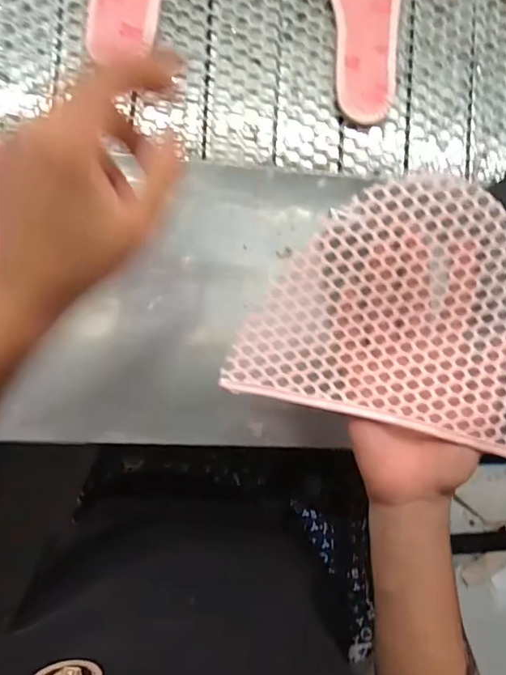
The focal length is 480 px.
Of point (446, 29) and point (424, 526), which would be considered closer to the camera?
point (424, 526)

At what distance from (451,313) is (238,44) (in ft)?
1.107

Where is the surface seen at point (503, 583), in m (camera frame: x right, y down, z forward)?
(0.243, 0.239, 0.434)

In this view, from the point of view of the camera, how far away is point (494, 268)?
0.300 metres

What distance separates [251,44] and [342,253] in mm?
285

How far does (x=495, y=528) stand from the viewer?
0.439 metres

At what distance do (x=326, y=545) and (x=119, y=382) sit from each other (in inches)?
11.41

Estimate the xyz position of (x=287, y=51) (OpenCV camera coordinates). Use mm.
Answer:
(34, -271, 471)

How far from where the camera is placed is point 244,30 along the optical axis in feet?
1.541

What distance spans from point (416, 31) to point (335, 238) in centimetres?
31.7

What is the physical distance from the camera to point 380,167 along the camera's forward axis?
1.562 feet

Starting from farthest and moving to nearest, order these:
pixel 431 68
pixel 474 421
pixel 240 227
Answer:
pixel 431 68 → pixel 240 227 → pixel 474 421

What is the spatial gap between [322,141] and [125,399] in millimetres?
316

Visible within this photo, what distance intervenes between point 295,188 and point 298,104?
100 mm

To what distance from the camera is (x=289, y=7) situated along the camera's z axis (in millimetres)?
473

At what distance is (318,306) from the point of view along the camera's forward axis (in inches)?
12.04

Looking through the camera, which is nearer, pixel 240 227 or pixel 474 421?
pixel 474 421

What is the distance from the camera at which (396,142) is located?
0.478 metres

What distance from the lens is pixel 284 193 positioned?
1.418 ft

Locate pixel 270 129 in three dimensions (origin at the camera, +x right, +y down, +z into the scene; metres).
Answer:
(0.019, -0.198, 0.470)

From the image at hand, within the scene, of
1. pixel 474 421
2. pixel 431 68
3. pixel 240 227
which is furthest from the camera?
pixel 431 68

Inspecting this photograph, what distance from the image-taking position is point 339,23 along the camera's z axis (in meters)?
0.466

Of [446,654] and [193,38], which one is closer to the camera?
[446,654]
